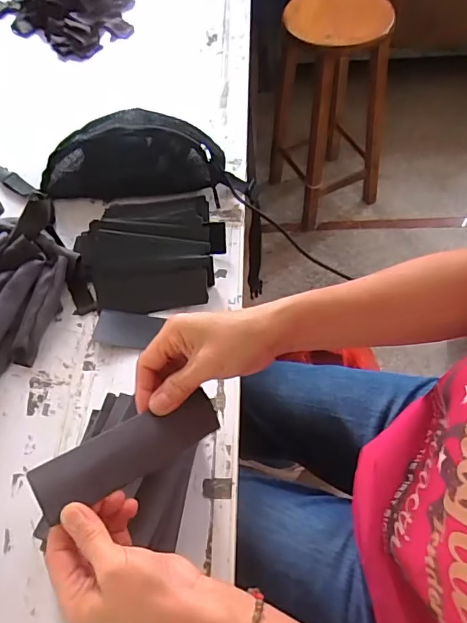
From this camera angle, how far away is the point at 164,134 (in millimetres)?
711

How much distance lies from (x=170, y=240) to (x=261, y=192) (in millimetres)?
1120

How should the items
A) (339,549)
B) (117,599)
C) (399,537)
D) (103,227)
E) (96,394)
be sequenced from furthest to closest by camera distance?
(103,227), (96,394), (339,549), (399,537), (117,599)

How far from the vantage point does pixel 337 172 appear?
5.623ft

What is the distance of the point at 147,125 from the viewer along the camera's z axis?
710mm

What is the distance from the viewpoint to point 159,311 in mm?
645

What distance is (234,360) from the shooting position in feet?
1.282

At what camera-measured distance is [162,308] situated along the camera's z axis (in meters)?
0.645

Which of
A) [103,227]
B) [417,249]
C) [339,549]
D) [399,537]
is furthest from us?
[417,249]

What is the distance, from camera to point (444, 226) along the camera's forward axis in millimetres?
1653

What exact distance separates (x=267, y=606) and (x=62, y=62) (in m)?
1.032

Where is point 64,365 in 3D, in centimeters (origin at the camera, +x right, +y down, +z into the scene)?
(-21.7, 7.0, 61.8)

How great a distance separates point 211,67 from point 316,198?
769 mm

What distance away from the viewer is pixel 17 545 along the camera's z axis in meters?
0.510

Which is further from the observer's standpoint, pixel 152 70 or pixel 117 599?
pixel 152 70

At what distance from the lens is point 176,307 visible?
0.644 m

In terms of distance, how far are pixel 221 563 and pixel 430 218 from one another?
1509 mm

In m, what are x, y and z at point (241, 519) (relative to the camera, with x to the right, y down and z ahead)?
(0.010, 0.247, 0.554)

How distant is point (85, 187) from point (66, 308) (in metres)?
0.221

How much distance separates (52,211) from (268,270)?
3.221ft

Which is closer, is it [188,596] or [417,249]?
[188,596]

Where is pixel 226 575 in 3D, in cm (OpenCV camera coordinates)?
(-0.7, 27.0, 47.4)

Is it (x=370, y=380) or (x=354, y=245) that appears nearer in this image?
(x=370, y=380)
